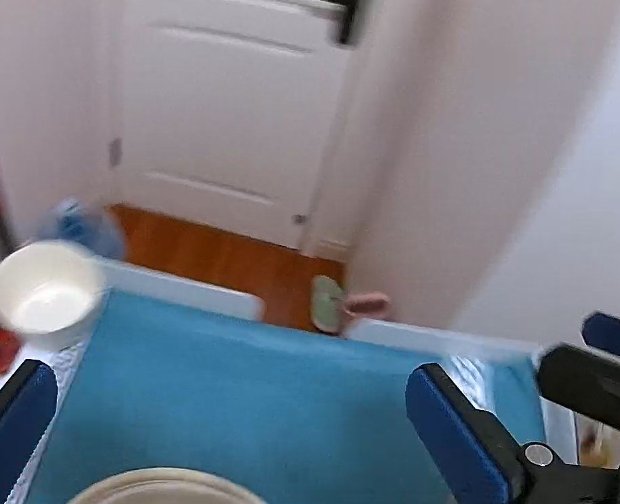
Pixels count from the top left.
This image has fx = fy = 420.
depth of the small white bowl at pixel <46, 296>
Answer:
Around 0.376 meters.
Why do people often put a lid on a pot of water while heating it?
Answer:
So it boils faster
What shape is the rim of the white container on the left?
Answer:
Round
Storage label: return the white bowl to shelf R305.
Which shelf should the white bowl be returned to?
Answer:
Shelf R305
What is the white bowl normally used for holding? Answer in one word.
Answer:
Food
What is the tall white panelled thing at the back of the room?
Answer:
A closed door
